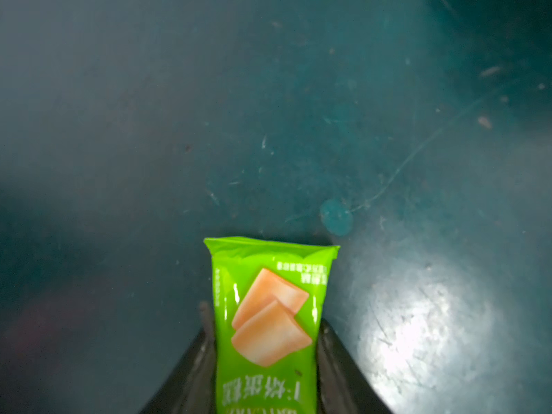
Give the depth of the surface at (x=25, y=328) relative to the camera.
I'd say 11.6 cm.
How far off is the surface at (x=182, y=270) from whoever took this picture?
About 10.6 cm from the camera.
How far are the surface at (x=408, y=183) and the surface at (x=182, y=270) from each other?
Estimated: 10.3 cm.
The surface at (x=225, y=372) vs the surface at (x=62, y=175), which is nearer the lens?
The closer one is the surface at (x=225, y=372).
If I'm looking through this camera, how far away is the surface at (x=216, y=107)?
That's 10.1 cm.
